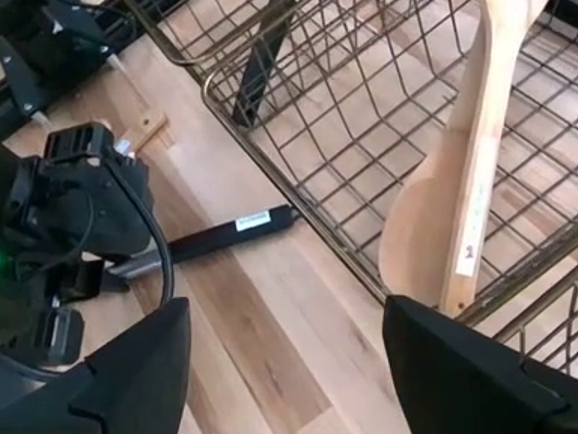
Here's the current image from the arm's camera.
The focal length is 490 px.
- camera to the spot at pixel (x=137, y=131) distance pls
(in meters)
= 0.472
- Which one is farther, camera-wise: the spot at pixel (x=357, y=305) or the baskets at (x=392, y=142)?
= baskets at (x=392, y=142)
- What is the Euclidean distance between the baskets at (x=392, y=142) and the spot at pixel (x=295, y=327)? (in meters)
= 0.163
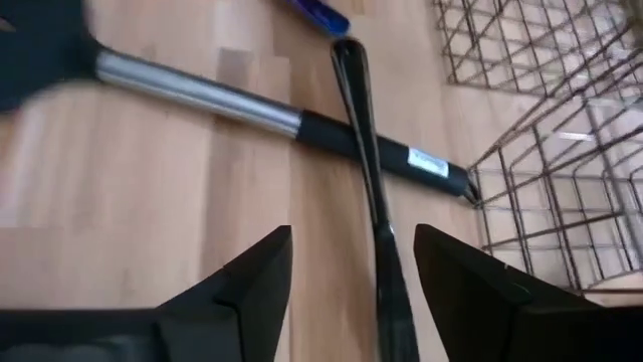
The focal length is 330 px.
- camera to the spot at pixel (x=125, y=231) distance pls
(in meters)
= 0.152
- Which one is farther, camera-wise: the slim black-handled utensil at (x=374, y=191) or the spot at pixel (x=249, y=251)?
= slim black-handled utensil at (x=374, y=191)
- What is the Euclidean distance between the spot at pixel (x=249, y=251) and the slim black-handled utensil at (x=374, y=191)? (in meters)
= 0.101
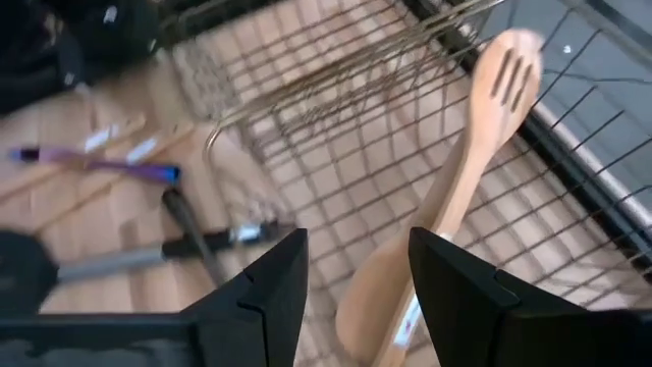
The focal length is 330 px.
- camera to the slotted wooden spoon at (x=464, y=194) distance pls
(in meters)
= 0.249
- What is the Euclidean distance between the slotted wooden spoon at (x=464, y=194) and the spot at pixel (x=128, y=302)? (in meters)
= 0.310
